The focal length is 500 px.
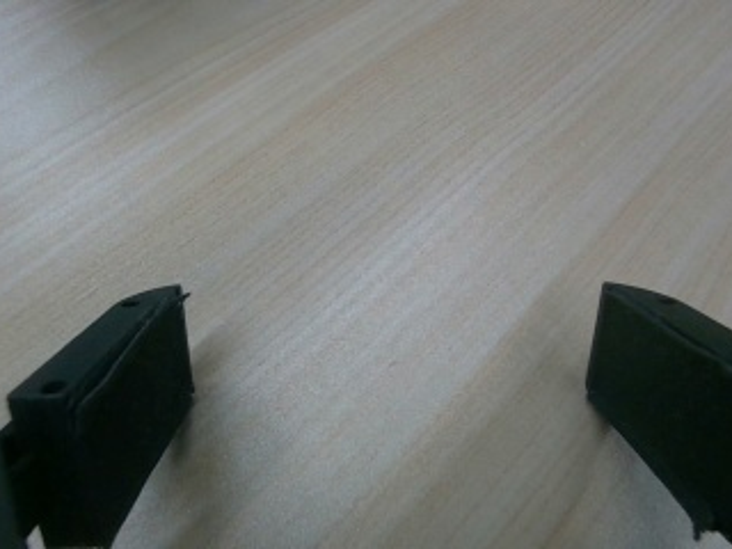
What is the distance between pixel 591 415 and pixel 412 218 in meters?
0.06

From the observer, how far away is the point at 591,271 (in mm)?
119

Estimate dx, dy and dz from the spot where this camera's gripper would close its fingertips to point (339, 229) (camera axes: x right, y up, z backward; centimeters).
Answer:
(-1.2, 1.9, -0.9)

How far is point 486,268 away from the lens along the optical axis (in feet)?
0.39

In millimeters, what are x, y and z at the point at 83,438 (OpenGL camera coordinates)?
(-32, -18, -54)

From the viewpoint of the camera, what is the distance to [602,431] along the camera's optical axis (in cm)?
10.1

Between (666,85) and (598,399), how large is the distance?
106mm

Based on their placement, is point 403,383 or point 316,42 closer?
point 403,383

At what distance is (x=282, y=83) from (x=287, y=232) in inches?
2.10

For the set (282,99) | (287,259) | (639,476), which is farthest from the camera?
(282,99)

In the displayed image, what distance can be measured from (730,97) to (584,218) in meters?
0.07

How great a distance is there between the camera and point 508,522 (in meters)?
0.09

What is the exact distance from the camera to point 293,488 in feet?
0.31

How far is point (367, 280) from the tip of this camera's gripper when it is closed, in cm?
0.9

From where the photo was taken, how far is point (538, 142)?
13.9 cm

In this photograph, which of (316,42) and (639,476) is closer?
(639,476)

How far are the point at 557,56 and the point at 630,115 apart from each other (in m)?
0.03

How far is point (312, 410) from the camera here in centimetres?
10.1

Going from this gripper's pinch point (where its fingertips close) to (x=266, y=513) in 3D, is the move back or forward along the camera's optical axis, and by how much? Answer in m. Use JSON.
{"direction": "back", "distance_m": 0.022}

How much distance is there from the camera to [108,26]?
0.16 m

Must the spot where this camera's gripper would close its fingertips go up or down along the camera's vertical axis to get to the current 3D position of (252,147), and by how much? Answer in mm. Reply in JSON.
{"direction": "up", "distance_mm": 42}

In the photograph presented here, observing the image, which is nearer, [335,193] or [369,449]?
[369,449]

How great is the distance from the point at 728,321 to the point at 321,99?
0.12 m

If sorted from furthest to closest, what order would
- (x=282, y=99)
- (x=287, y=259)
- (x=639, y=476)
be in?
(x=282, y=99) → (x=287, y=259) → (x=639, y=476)

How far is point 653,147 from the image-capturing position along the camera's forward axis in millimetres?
139

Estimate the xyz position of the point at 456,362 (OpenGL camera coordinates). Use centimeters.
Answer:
(1.9, -1.9, -10.7)

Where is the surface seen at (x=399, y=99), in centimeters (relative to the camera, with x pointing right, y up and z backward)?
(1.0, 5.1, -14.5)
